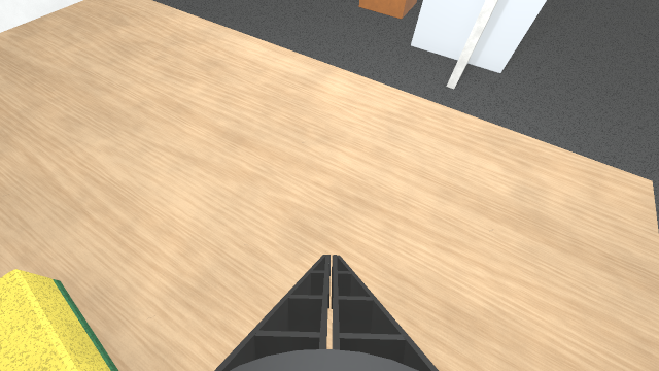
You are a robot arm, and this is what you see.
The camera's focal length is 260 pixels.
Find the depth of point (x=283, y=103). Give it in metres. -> About 0.304 m
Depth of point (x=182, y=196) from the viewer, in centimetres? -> About 23.3 cm
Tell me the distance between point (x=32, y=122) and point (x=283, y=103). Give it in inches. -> About 10.7 in
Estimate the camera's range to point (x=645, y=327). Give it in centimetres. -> About 18.2 cm
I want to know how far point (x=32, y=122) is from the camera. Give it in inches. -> About 11.1 in
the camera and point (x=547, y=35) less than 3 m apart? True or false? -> True
